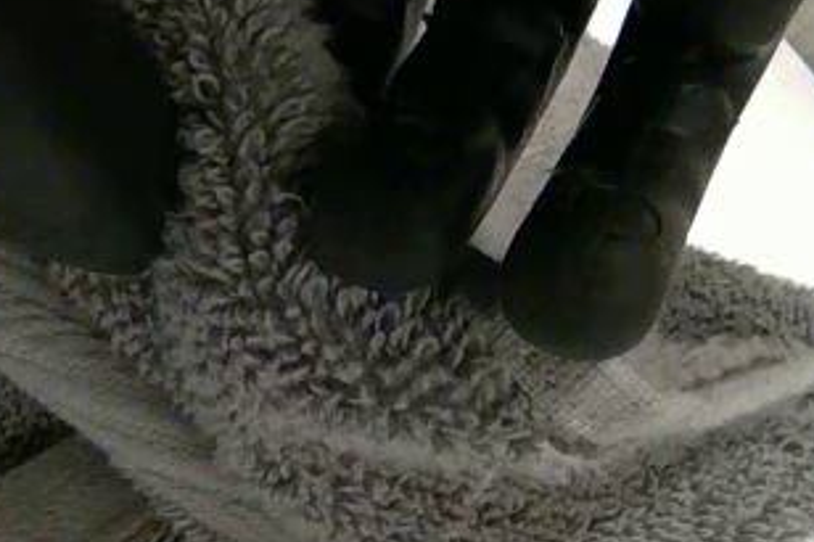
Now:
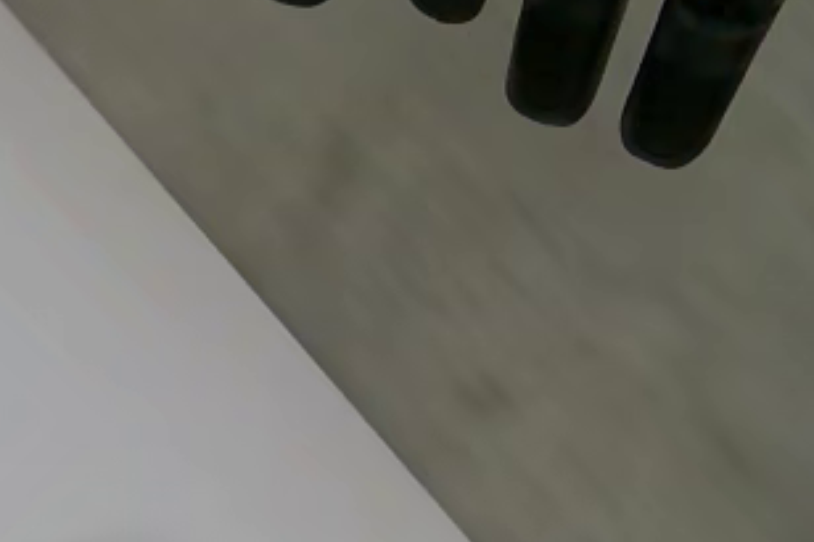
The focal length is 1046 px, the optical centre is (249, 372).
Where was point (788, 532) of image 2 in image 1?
out of view
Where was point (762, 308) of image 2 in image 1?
out of view
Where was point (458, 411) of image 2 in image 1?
out of view
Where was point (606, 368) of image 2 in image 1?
out of view
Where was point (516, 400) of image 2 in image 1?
out of view
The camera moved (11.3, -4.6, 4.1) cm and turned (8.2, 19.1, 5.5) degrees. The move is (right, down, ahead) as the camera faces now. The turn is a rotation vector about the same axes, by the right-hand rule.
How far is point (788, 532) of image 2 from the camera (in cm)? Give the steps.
Match in image 1: out of view, so can't triangulate
Depth by eye ≈ 58.6 cm
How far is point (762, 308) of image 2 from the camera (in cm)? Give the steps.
Match in image 1: out of view, so can't triangulate
Depth by eye ≈ 58.5 cm
